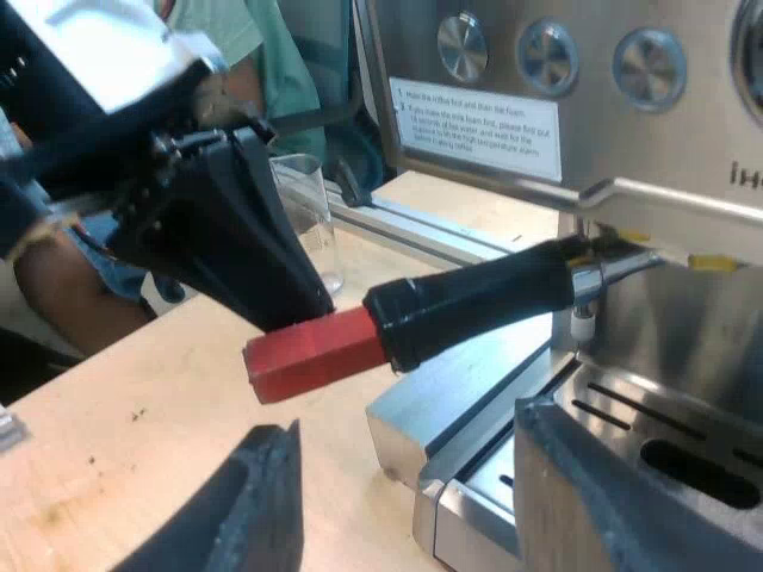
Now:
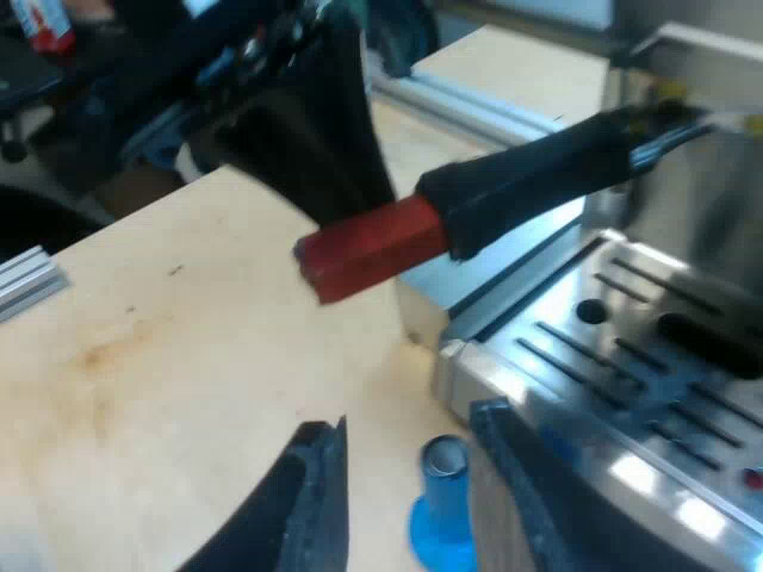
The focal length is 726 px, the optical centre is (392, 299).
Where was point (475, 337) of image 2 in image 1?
[455, 477]
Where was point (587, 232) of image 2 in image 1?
[559, 357]
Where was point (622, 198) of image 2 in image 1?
[589, 322]
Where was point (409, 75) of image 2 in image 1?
[368, 203]
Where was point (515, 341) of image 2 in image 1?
[498, 479]
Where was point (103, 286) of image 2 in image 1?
[62, 436]
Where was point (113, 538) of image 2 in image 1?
out of view
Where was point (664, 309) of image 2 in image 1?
[646, 435]
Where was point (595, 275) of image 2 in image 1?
[572, 402]
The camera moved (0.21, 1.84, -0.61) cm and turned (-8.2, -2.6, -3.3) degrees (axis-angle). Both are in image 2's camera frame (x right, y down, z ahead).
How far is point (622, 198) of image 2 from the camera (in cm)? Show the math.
Same point in image 1: (589, 322)
Lens distortion: small
With the camera's turn undone = (589, 322) rotated by (8.2, 2.6, 3.3) degrees = (627, 230)
Parallax in y = 230 - 198 = 32 px
Pixels from centre = 230 - 299 = -69 px
Depth = (focal length * move down - pixels from centre * move ahead) / parallax = (726 * 1.84 - (-69) * (-0.61)) / 32 = (1335.84 - 42.09) / 32 = 1293.75 / 32 = 40.4 cm
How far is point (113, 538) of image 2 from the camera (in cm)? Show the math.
Same point in image 1: out of view, so can't triangulate
Estimated depth ~ 39.9 cm
